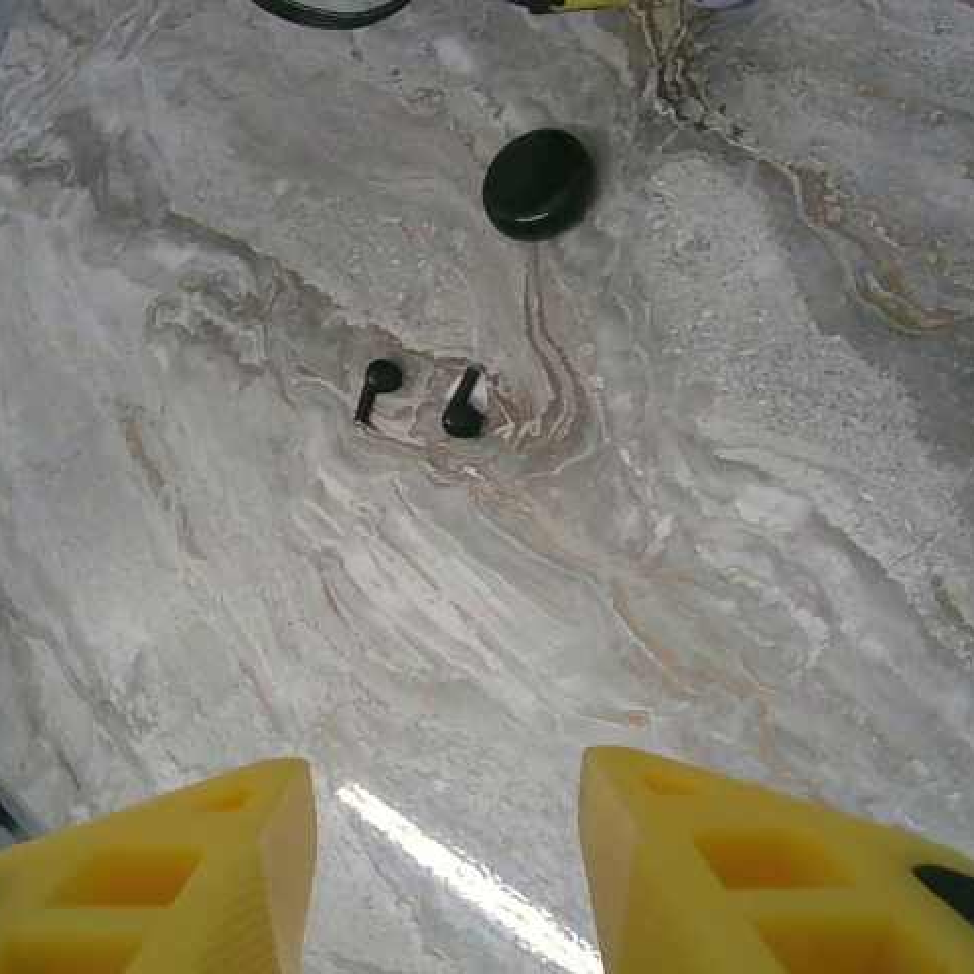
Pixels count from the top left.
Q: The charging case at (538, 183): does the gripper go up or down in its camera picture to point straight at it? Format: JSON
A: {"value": "up"}
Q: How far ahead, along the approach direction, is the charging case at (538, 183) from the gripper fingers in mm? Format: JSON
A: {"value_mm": 284}
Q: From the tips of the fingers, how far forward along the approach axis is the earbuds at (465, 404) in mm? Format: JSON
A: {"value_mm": 257}
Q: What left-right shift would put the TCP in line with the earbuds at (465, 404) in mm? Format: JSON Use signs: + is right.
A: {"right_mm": 12}
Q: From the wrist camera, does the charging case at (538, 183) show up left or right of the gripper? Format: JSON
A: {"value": "right"}
